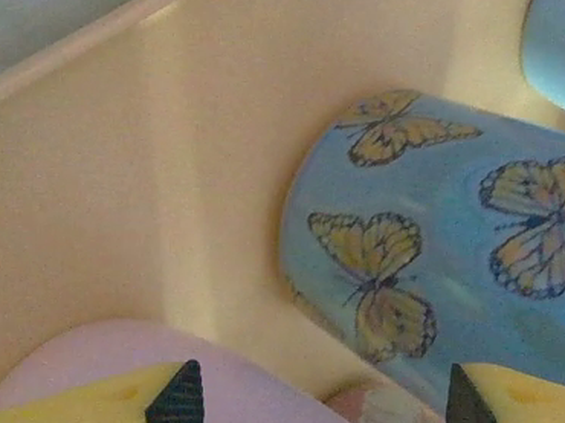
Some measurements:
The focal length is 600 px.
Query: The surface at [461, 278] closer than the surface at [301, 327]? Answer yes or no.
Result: Yes
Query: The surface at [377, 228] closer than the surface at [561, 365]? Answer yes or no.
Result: No
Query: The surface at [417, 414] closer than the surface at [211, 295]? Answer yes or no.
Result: No
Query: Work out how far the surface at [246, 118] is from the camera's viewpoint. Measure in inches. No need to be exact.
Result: The z-distance from the camera to the surface at [246, 118] is 6 inches.
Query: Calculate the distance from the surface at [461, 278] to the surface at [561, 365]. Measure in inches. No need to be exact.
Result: The distance of the surface at [461, 278] from the surface at [561, 365] is about 1 inch.
